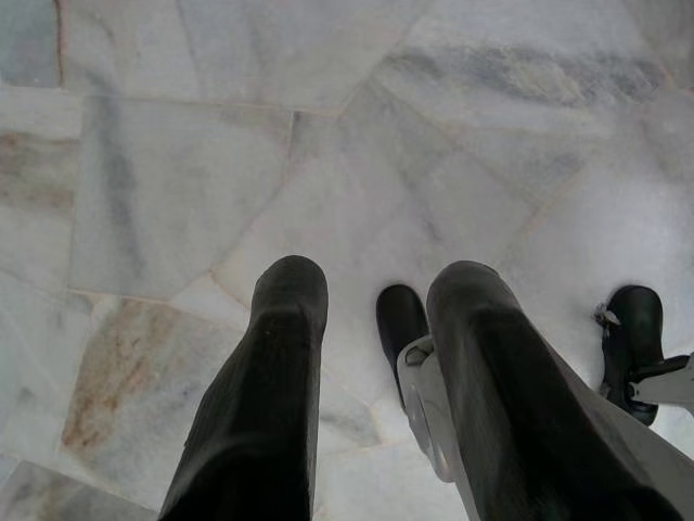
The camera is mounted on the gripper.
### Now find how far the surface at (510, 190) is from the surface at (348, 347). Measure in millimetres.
About 316 millimetres apart.

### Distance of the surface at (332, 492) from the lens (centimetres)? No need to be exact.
It's 63 centimetres away.

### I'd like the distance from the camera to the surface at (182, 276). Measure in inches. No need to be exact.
Depth: 25 inches.

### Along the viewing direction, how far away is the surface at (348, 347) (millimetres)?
The depth is 630 millimetres.

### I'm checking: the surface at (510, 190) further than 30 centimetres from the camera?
Yes

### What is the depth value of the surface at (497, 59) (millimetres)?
It's roughly 601 millimetres from the lens.

